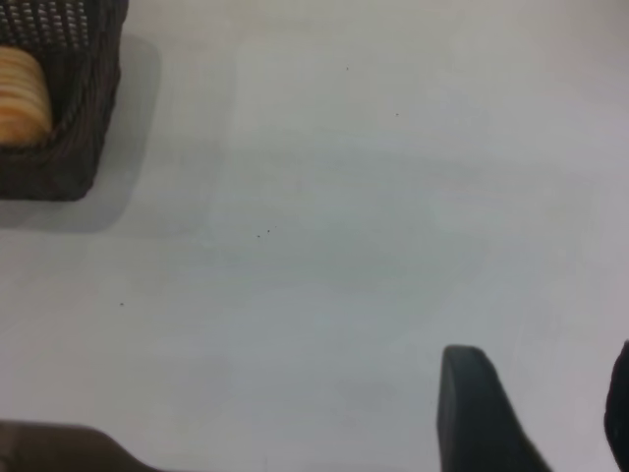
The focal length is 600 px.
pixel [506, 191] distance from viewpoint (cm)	49.2
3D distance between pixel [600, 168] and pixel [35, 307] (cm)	46.0
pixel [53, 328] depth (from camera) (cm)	43.4
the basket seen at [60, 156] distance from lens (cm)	39.8
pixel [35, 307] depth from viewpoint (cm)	44.1
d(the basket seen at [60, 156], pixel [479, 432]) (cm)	37.0
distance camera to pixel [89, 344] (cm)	42.9
